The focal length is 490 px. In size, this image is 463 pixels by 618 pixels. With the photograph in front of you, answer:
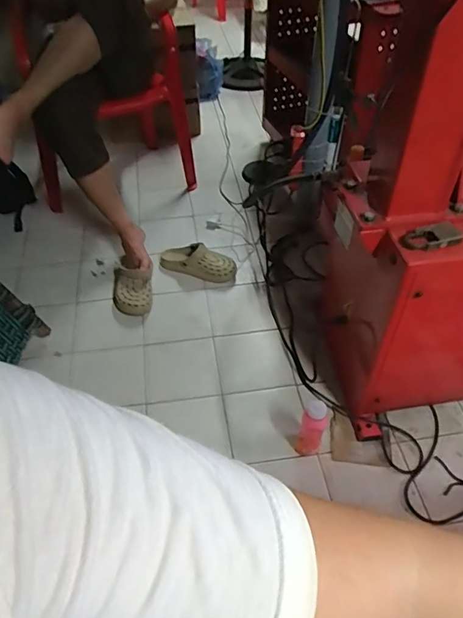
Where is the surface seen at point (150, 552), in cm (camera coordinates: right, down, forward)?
(-3.4, 10.3, 20.7)

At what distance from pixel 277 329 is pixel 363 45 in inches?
35.15

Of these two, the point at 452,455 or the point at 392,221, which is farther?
the point at 452,455

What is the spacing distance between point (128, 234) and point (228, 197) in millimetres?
619

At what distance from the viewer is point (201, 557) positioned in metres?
0.216

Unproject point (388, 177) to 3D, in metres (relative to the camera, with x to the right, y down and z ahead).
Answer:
(0.341, -0.286, 1.057)

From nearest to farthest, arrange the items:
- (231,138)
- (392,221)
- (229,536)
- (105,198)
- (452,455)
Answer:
1. (229,536)
2. (392,221)
3. (452,455)
4. (105,198)
5. (231,138)

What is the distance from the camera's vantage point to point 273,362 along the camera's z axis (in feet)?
4.477

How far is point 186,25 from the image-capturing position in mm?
2022

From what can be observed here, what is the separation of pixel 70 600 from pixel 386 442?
1097mm

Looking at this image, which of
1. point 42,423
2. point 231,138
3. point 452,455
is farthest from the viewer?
point 231,138

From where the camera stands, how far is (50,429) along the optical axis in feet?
0.663

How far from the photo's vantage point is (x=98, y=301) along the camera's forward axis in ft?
5.136

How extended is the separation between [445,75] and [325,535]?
2.494ft

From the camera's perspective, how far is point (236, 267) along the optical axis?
5.247 feet

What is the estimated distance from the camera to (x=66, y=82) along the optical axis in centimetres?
146.6

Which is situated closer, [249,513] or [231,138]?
[249,513]

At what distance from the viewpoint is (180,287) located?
1600mm

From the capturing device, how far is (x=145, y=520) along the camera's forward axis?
0.684ft

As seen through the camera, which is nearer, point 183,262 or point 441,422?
point 441,422

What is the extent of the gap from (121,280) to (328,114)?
83.6 cm

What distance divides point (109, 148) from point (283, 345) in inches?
53.48

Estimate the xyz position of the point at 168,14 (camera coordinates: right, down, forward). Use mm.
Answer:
(-240, -1121, 1854)
